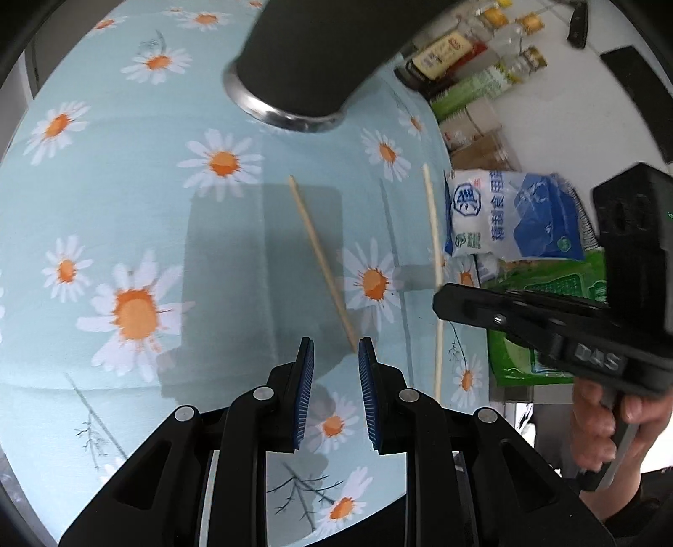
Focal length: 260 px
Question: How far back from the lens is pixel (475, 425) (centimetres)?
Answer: 6.2 centimetres.

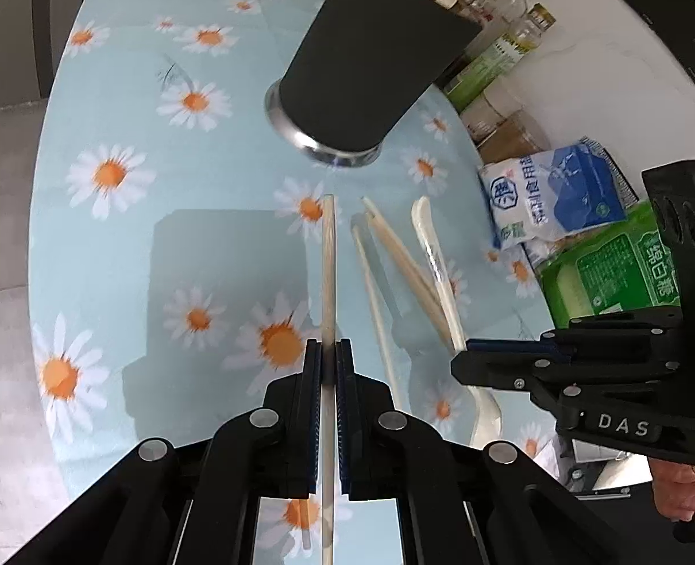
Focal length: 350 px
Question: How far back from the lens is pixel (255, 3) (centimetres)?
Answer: 33.6 centimetres.

